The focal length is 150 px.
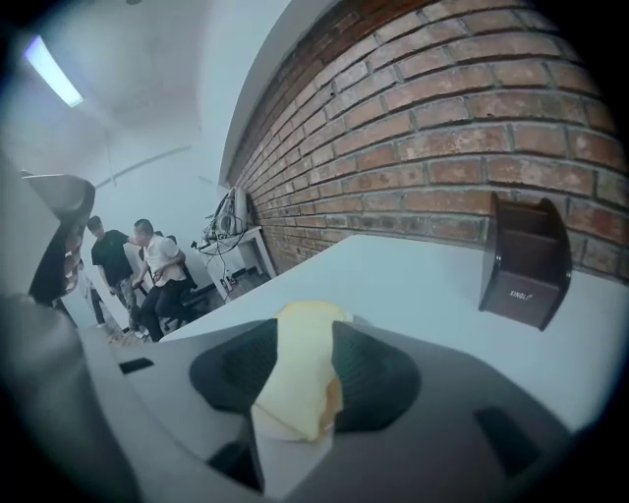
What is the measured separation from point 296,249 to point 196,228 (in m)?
1.691

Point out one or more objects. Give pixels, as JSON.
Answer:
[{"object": "bread", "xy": [300, 378]}]

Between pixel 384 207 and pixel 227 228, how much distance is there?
44.19 inches

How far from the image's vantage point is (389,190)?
332 millimetres

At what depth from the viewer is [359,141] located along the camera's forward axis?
0.333m

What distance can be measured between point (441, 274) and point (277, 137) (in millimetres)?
784

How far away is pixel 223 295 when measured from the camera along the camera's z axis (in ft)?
3.899

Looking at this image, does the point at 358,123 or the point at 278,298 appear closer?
the point at 278,298

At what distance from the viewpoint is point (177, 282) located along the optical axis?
1.167 meters

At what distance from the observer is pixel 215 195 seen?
1796 millimetres

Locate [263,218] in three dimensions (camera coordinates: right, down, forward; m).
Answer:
(-0.377, -0.263, 1.170)

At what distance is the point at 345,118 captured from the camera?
0.324 m

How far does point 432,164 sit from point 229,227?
124.5 cm

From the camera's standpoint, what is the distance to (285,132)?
0.534 meters

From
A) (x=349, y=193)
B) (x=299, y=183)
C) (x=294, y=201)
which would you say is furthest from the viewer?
(x=294, y=201)

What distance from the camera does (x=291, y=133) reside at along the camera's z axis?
20.16 inches

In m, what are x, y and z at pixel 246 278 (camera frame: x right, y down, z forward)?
(-0.961, 0.418, 2.121)

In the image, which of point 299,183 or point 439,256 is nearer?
point 439,256
